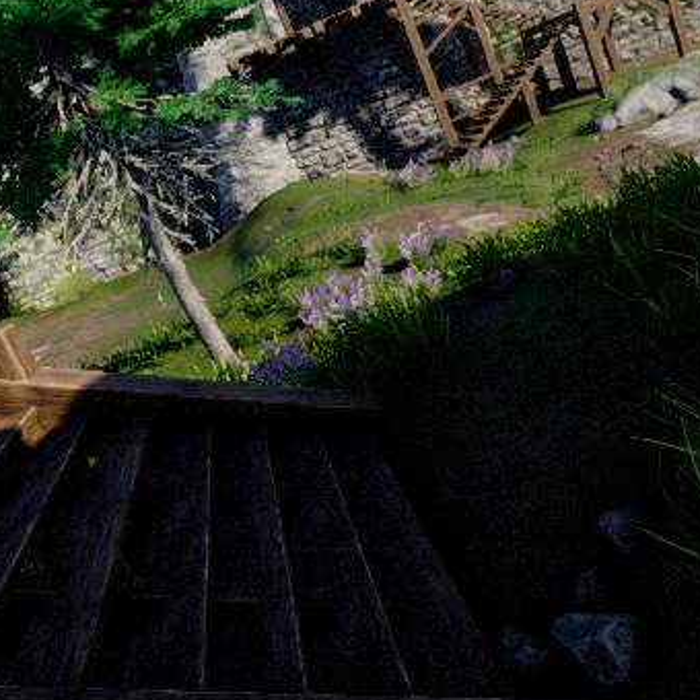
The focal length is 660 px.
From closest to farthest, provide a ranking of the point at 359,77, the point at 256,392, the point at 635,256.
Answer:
the point at 635,256
the point at 256,392
the point at 359,77

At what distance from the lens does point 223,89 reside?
6.61m

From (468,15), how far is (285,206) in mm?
9467

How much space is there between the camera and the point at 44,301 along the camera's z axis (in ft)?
83.4

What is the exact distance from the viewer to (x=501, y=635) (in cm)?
296

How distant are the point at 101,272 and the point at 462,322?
24367 millimetres

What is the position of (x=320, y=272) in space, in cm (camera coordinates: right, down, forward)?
(-59, -149, 1221)

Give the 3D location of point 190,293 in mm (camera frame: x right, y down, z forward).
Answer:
(-2081, -759, 8333)

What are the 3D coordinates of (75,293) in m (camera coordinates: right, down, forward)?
(-11.33, -2.38, 25.98)

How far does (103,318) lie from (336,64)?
1275 cm

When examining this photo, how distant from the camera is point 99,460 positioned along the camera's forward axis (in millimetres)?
4114

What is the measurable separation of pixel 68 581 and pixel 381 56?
79.3 feet

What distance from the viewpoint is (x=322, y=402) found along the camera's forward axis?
492 centimetres

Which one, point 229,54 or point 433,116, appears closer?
point 229,54

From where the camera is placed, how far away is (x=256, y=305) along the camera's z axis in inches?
461

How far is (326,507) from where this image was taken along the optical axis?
3.89 metres

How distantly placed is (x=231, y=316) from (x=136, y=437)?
7.66m

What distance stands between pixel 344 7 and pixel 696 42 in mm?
13582

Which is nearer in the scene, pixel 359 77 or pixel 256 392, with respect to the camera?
pixel 256 392

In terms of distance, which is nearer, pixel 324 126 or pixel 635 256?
pixel 635 256

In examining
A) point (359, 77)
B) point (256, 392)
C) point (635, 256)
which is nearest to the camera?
point (635, 256)

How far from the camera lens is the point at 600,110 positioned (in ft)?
61.5

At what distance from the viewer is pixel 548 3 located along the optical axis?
26.1 meters
